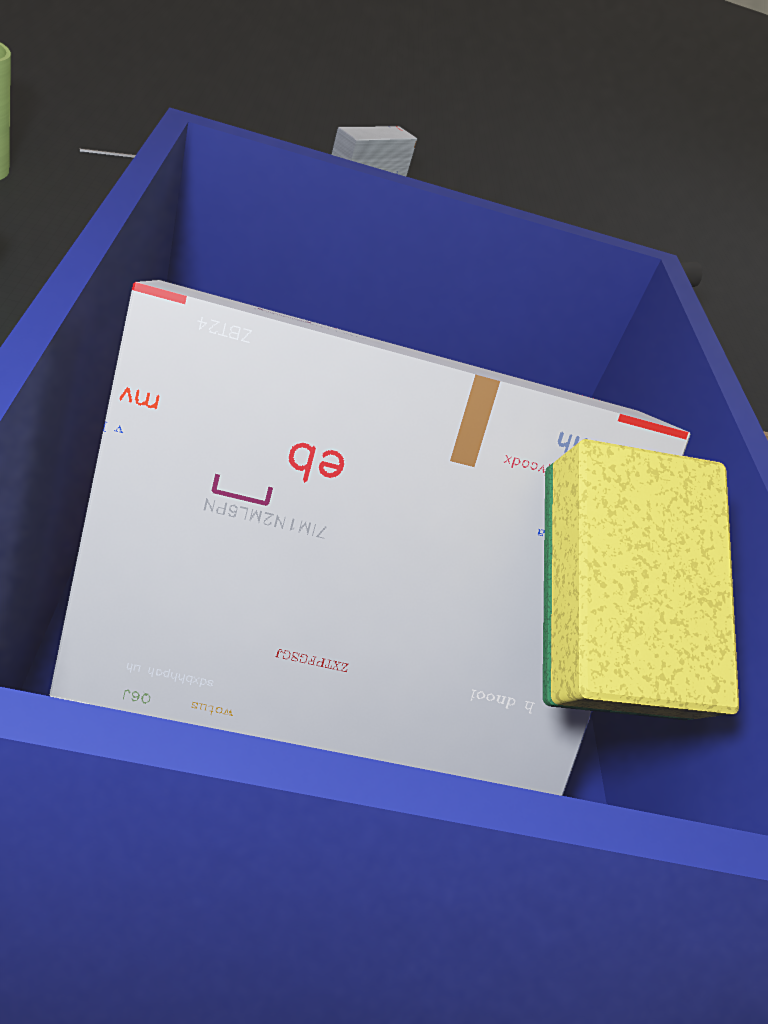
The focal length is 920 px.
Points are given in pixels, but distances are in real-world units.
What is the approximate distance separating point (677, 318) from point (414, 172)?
609mm

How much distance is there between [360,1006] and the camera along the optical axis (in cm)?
27.9

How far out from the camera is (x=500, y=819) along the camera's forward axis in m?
0.216

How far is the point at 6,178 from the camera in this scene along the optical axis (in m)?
0.748

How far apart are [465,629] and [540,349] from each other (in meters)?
0.265

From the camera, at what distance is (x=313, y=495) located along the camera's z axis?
340 millimetres

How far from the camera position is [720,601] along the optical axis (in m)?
0.312

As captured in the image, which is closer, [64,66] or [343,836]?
[343,836]

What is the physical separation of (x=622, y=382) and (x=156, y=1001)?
406 millimetres

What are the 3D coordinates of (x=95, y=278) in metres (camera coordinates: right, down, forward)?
(-0.112, -0.090, 0.355)

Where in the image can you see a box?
(326, 541)

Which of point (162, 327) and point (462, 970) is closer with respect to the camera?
point (462, 970)

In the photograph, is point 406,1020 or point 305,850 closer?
point 305,850

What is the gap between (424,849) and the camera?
0.220 meters

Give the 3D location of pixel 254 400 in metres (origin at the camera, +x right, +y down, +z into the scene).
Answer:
(-0.046, -0.040, 0.329)

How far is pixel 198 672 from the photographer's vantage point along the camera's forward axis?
35.3 cm

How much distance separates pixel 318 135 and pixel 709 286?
463 millimetres

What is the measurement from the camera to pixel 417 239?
1.726ft
